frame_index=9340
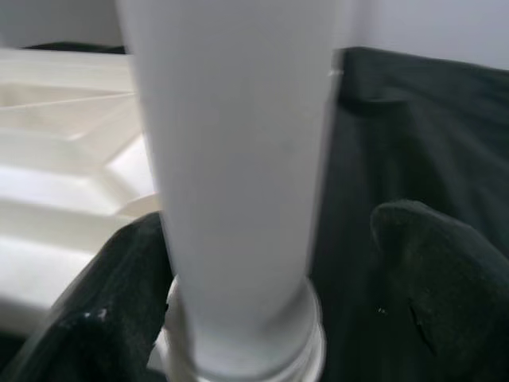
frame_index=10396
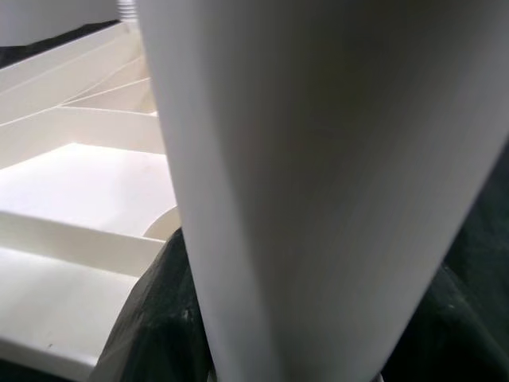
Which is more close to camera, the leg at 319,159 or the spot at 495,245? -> the leg at 319,159
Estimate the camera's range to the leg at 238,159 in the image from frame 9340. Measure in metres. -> 0.053 metres
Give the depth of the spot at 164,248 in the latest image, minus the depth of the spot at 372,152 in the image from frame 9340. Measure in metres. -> -0.190 metres
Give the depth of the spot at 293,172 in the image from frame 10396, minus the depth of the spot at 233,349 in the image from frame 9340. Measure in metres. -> -0.024 metres
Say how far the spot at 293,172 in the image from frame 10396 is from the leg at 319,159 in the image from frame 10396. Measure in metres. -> 0.005 metres
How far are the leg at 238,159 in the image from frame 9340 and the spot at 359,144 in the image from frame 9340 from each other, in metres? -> 0.240 metres
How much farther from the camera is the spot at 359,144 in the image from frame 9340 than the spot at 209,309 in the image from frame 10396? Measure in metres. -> 0.211 metres
